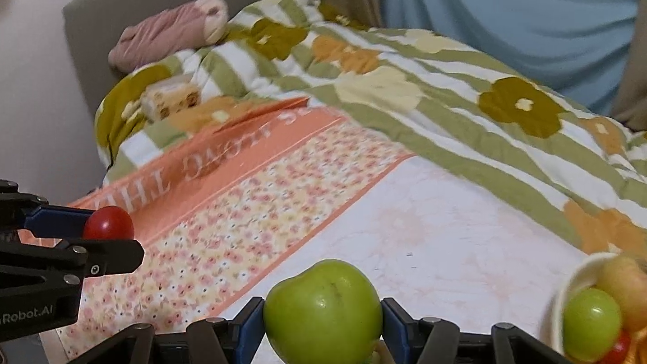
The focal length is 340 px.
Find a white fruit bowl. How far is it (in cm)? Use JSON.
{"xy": [589, 265], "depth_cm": 22.5}
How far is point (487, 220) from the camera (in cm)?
30.6
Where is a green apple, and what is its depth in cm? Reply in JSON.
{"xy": [321, 316], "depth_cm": 11.6}
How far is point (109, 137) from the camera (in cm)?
76.5
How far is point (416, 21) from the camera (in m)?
1.323
